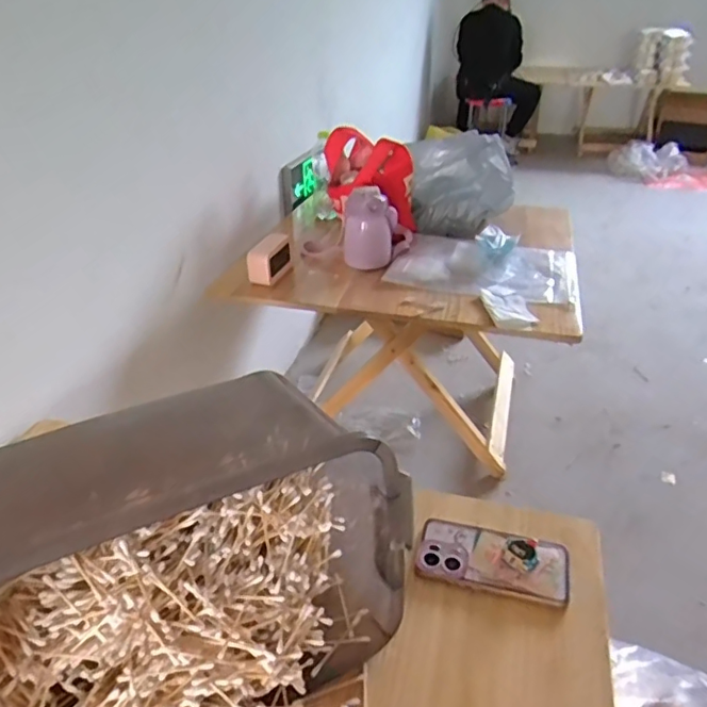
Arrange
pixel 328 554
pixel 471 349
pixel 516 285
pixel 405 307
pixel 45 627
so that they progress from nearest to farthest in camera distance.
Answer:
pixel 45 627
pixel 328 554
pixel 405 307
pixel 516 285
pixel 471 349

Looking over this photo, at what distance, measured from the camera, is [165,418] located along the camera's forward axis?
0.58 metres

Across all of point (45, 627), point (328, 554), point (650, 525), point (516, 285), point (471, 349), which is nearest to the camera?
point (45, 627)

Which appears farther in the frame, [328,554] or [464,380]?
[464,380]

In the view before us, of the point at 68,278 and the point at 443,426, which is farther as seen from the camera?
the point at 443,426

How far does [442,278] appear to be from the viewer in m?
1.35

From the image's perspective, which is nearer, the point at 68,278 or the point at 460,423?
the point at 68,278

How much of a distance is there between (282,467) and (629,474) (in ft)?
4.86

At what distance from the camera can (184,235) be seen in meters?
1.39

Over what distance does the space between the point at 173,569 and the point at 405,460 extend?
1225mm

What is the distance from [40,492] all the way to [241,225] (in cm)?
110.3

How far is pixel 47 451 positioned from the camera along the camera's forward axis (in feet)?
1.72

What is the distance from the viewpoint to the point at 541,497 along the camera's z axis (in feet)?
5.12

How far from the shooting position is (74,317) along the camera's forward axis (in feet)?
4.07

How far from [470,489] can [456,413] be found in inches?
10.25

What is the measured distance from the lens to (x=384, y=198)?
1.33 meters

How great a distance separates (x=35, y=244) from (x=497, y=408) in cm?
121.4

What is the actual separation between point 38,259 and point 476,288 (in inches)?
35.81

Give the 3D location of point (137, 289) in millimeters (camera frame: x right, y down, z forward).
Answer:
(-469, -141, 1332)

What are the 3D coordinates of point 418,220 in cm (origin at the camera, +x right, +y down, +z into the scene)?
(17.7, -35.8, 162.2)

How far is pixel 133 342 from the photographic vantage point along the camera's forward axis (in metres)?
1.33

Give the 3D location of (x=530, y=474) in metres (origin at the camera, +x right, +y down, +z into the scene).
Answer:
(0.466, 0.316, 1.589)

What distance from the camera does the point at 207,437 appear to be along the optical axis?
0.59m
